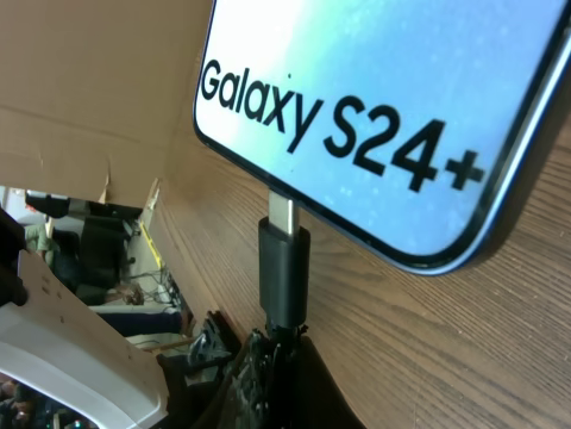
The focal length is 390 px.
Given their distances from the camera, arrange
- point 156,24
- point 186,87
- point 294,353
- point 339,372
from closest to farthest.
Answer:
point 294,353
point 339,372
point 156,24
point 186,87

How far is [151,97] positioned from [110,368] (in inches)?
25.96

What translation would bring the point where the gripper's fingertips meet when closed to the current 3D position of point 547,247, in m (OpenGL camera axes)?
(0.174, 0.013, -0.159)

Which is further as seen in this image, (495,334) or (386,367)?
(386,367)

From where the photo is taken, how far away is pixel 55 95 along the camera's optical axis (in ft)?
2.415

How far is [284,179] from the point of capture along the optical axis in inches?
2.68

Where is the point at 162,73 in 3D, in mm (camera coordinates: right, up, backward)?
(-260, 298, -815)

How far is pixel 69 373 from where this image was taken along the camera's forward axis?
0.281 meters

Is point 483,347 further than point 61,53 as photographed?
No

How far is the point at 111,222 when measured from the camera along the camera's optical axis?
352.3 cm

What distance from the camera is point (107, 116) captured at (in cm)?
79.5

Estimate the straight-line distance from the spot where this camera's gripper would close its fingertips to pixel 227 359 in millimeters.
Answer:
448

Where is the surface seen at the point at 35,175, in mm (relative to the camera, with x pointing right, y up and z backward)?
(-499, 77, -769)

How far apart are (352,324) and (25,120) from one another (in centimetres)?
71.6

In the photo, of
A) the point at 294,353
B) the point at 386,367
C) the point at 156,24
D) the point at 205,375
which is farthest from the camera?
the point at 156,24

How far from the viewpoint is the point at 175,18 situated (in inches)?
31.10

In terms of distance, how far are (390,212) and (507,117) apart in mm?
18

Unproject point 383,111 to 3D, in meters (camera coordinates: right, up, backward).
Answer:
(0.014, 0.014, -0.053)

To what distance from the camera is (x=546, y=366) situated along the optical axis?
24.5 cm

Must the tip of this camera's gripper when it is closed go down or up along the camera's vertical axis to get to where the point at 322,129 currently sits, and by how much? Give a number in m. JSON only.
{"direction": "up", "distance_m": 0.048}

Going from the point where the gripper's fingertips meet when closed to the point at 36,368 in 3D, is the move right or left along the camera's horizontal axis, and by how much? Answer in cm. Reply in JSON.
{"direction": "left", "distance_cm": 17.1}

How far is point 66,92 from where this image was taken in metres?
0.743

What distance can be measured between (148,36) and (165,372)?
671mm

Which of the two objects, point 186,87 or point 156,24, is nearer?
point 156,24

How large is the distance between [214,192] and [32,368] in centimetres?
42.9

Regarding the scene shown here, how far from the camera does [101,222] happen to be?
11.461ft

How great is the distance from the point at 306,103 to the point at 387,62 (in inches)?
0.61
